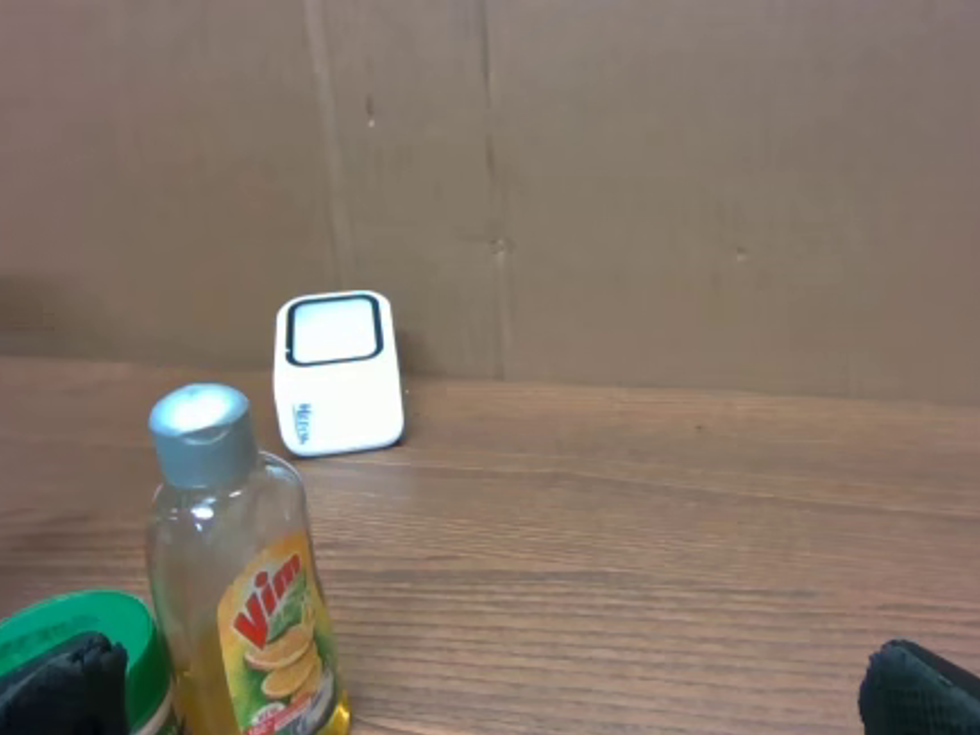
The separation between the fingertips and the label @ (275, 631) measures 19.1 centimetres.
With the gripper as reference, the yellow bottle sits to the left.
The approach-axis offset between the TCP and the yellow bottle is 12.6 centimetres.
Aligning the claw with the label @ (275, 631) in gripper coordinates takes 8.5 centimetres left and 11.0 centimetres down.
